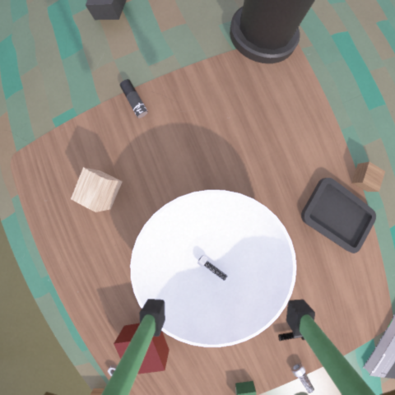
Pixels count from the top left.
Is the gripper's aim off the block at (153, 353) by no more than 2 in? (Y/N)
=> N
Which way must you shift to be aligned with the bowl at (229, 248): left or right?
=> right
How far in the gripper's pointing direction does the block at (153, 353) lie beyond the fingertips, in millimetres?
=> 131 mm
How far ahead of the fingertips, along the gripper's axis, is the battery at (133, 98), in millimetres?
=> 158 mm
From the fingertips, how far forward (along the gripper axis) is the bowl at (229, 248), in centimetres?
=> 17.5 cm
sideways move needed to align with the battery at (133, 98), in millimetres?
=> left 98 mm
